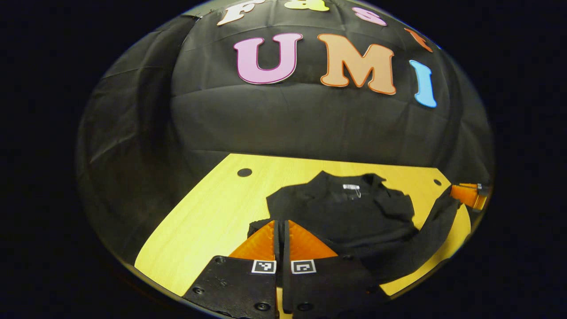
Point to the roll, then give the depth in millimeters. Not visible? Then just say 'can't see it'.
can't see it
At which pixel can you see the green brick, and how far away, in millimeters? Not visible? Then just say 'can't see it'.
can't see it
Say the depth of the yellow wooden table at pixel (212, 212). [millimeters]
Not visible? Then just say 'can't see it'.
313
